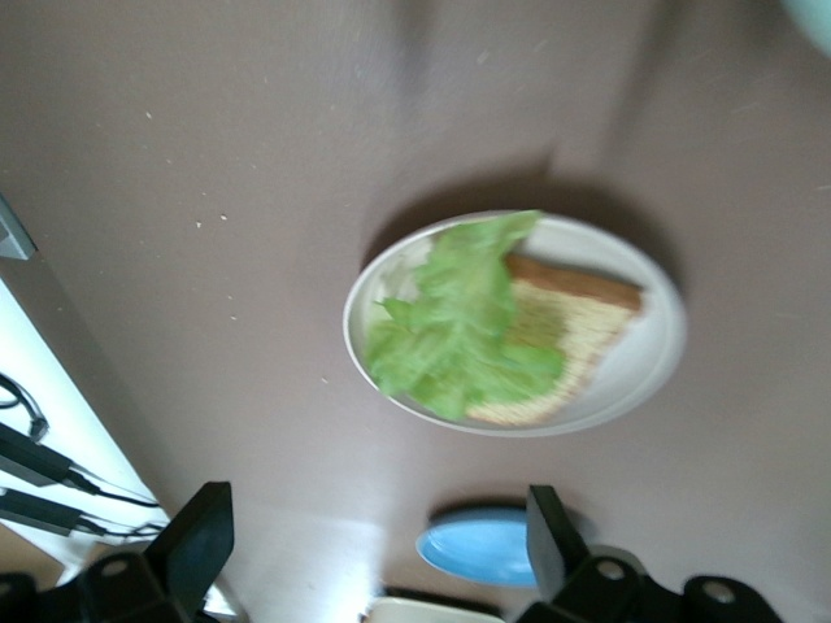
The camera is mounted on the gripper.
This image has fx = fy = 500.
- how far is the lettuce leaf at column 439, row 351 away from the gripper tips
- 13.7 centimeters.
